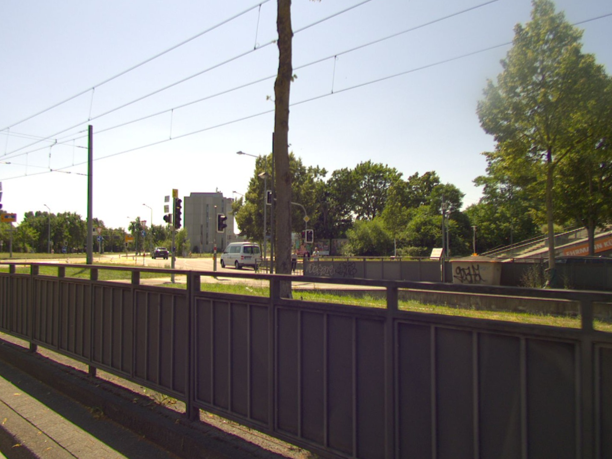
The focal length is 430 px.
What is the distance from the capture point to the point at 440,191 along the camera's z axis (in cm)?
6855

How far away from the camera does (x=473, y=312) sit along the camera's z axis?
9946 millimetres

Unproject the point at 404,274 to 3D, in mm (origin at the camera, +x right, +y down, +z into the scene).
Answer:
(3423, 1545, 15237)

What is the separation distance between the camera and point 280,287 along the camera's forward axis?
14.7 m

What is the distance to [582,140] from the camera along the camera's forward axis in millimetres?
11788

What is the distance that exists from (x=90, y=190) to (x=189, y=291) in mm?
15279

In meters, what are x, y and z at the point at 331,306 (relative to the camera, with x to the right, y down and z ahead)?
(0.62, 1.88, 10.76)

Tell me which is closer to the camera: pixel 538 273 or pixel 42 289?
pixel 538 273

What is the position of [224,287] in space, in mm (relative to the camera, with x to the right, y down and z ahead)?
(-3008, 2077, 15371)

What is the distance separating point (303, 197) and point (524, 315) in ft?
107

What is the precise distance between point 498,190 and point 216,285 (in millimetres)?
61108

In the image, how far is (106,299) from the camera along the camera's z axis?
36.6 feet

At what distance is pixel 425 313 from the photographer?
971 centimetres

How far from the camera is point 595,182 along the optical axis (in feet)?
65.1

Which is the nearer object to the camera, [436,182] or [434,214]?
[434,214]

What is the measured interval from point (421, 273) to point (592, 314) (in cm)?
585

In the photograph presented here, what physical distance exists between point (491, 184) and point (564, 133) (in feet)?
189

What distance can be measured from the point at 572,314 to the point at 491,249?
2330 inches

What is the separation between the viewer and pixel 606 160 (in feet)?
62.5

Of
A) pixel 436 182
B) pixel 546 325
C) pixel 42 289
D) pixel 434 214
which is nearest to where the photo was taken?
pixel 546 325

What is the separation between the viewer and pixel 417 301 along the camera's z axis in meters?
11.6

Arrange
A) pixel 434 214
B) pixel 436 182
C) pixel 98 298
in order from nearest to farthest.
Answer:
pixel 98 298 < pixel 434 214 < pixel 436 182

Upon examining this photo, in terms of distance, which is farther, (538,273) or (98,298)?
(538,273)
